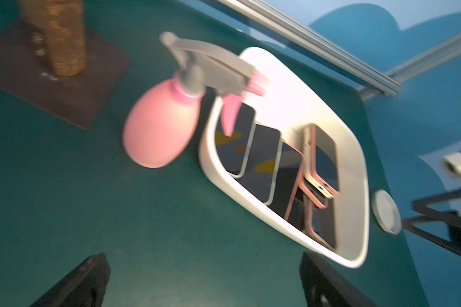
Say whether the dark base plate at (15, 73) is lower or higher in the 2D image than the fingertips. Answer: Higher
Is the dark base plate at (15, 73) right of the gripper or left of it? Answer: Left
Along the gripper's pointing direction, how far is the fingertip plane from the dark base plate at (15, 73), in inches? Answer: 7.6 in
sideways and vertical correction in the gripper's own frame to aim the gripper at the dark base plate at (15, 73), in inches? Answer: 9.2 in to the left, 1.8 in up
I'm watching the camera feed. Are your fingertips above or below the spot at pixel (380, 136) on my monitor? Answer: Below
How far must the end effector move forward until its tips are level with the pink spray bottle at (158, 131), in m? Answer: 0.136 m
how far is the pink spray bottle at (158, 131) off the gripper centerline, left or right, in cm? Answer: 5.1 cm to the left
